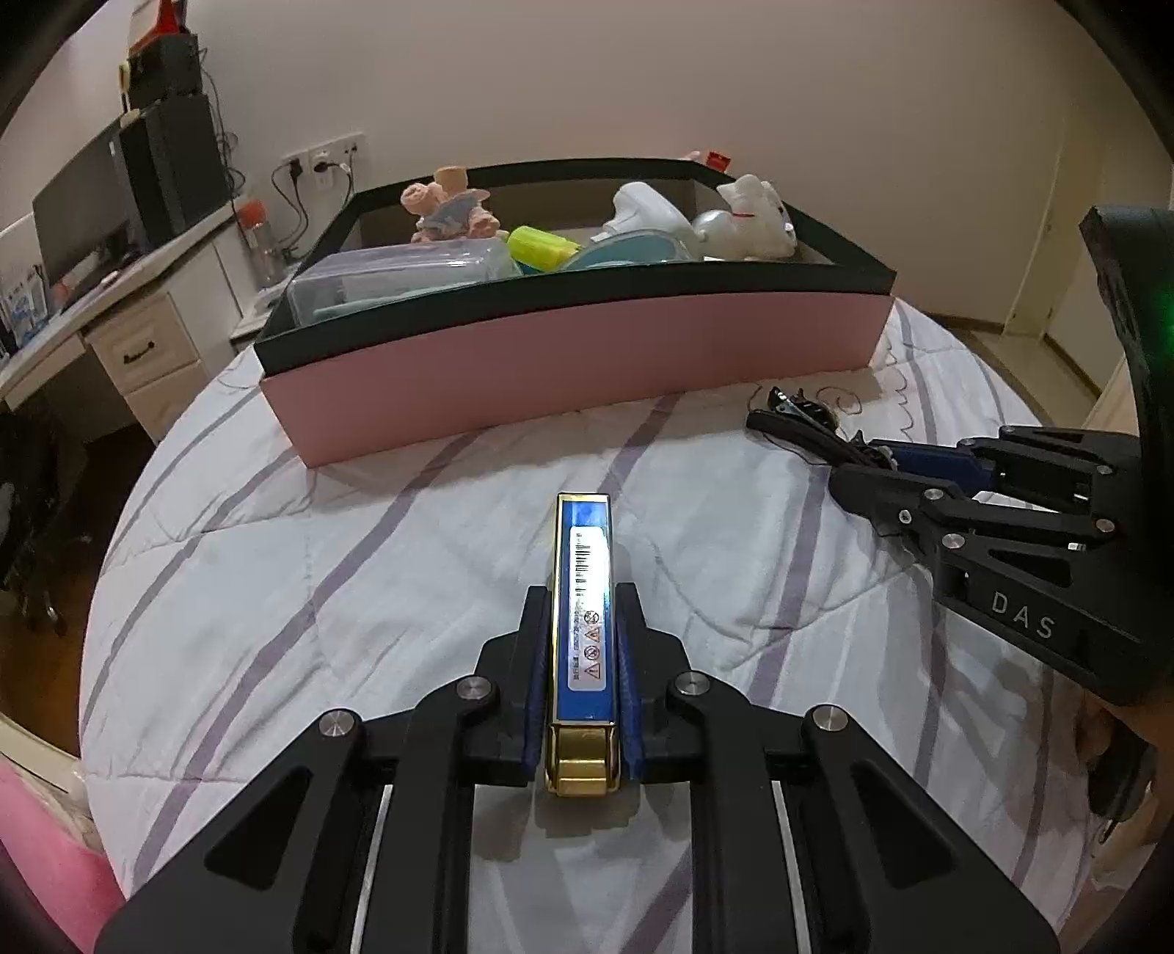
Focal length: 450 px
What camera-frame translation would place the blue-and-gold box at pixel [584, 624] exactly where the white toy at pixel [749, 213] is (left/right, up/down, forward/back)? right by 9.4cm, up by 18.3cm, forward by 10.1cm
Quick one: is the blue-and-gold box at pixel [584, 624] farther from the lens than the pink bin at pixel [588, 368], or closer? closer
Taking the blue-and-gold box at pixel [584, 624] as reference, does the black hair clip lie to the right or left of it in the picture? right
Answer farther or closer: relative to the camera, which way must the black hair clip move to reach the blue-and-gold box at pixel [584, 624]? closer
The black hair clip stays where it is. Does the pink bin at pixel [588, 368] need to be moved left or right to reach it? right
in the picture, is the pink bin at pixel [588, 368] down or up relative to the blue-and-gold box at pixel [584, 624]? up
